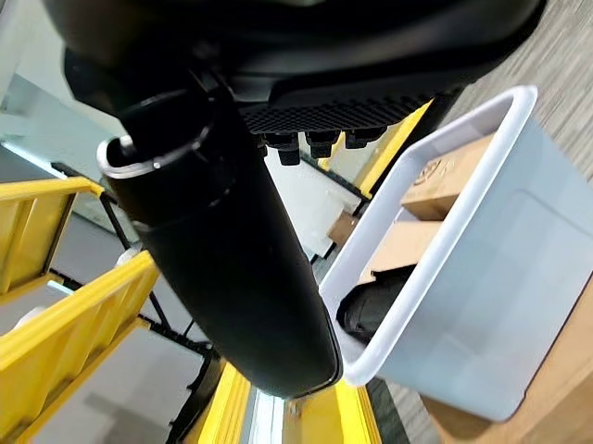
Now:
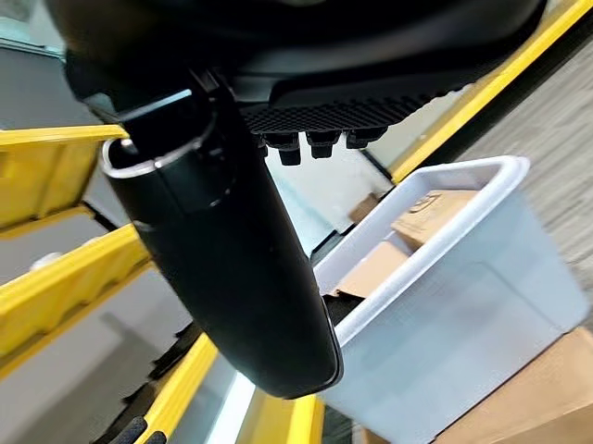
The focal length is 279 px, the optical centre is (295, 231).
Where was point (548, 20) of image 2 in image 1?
hidden
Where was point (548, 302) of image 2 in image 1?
[585, 219]
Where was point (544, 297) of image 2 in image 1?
[580, 215]
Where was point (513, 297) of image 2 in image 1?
[556, 220]
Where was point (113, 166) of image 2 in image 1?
on the gripper
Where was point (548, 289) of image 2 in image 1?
[581, 207]
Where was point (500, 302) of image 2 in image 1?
[547, 227]
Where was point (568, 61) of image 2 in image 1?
hidden
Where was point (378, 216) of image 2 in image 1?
[382, 203]
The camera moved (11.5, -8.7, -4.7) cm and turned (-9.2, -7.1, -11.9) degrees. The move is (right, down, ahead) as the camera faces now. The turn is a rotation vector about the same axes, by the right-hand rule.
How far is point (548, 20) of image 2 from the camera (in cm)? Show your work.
Match in image 1: hidden, so can't triangulate
Estimated depth ≈ 138.8 cm
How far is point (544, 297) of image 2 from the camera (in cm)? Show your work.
Match in image 1: (580, 215)
Lens distortion: small
With the camera's turn undone = (580, 215) rotated by (9.2, 7.1, 11.9) degrees = (665, 237)
Parallax in x = 665 − 544 = 121 px
Pixels from centre = 665 − 295 = 370 px
Depth = (focal length × move right − pixels from centre × move ahead) / parallax = (279 × 11.5 − 370 × (-4.7)) / 121 = (3208.5 − (-1739)) / 121 = 4947.5 / 121 = 40.9 cm
